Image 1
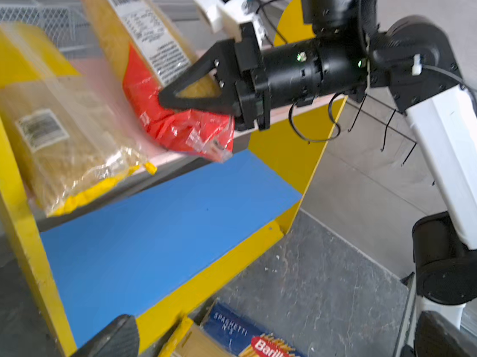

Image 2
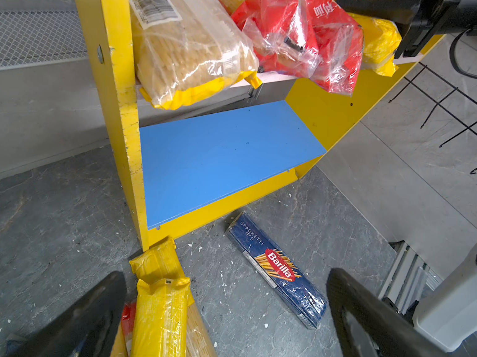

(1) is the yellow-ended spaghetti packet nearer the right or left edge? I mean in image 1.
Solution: left
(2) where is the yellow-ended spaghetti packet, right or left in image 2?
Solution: left
